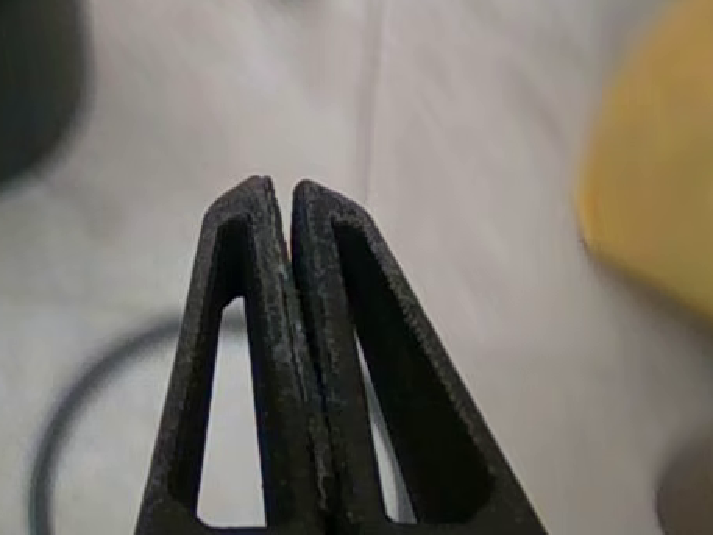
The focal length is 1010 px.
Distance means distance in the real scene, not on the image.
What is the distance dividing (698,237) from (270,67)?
32.1 cm

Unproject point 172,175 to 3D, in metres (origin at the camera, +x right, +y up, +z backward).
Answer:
(-0.140, 0.068, -0.727)

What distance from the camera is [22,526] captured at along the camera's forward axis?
635 mm

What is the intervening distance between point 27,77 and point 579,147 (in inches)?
16.23

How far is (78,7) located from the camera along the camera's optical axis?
0.60 m

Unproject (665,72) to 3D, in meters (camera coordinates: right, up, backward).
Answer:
(0.188, 0.123, -0.666)

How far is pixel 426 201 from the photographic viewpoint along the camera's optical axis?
2.446 ft

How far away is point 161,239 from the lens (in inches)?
28.05

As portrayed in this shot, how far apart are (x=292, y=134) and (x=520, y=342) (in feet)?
0.72

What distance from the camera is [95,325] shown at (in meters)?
0.69

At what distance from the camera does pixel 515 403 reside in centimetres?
71.4

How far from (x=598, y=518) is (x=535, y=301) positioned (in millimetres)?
151

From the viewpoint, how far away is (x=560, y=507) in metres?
0.70

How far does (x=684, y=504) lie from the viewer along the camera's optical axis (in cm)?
67.4

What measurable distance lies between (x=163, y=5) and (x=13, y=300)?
0.842 ft

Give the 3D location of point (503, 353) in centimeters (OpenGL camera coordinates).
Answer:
(9.6, -5.9, -72.3)

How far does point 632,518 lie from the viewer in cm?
70.4
